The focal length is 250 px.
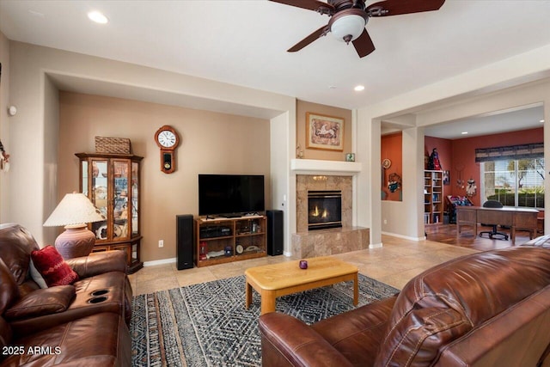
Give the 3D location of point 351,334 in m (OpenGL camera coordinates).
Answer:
(0.41, -0.81, -1.36)

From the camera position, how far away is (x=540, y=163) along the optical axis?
7293 millimetres

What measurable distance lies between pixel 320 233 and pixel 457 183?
22.9ft

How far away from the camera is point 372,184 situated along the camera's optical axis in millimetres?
5113

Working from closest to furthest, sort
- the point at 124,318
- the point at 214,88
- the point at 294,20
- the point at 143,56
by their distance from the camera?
the point at 124,318 → the point at 294,20 → the point at 143,56 → the point at 214,88

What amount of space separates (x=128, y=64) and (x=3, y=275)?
2.76 m

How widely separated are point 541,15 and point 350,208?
3.75 m

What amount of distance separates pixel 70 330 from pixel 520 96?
6.26 metres

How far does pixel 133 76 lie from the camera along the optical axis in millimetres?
3285

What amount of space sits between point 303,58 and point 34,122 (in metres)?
3.16

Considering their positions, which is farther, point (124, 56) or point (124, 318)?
point (124, 56)

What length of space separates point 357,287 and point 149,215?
10.5 ft

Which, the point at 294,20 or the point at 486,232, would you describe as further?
the point at 486,232

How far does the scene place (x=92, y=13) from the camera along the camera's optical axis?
2.32 m

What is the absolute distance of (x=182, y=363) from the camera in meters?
1.81

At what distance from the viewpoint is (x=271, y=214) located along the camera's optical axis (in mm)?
4594

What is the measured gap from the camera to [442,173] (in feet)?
27.5

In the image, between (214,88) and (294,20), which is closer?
(294,20)

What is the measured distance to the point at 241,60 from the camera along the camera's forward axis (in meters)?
3.21

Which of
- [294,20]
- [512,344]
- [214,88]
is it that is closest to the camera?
[512,344]

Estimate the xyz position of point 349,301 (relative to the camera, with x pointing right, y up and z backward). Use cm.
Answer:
(81, -128, -274)

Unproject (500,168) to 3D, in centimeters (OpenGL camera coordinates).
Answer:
(726, 50, -812)

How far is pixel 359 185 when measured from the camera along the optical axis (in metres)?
5.29
